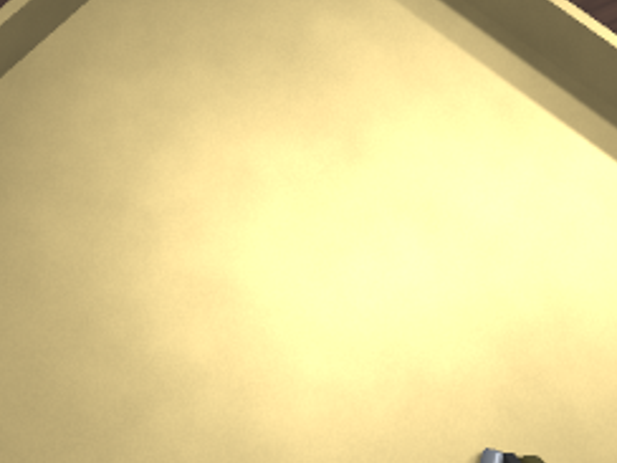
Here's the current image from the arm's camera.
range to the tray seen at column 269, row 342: 20.4 centimeters
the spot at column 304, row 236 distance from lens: 21.6 centimeters
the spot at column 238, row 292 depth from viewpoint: 20.7 centimeters
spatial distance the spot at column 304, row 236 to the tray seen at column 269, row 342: 3.2 centimeters
